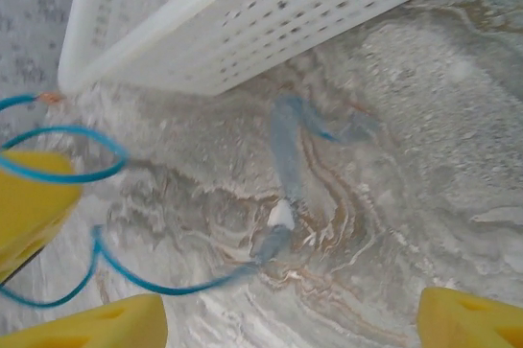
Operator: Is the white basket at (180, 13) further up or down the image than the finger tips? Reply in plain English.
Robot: The white basket at (180, 13) is further up in the image.
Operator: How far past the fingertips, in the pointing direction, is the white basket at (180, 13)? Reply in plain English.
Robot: The axial distance from the jaws to the white basket is 4.1 inches.
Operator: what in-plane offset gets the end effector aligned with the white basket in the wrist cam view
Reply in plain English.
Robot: In the plane normal to the approach direction, the tool must move to align with the white basket by 1.8 inches left and 2.5 inches up.
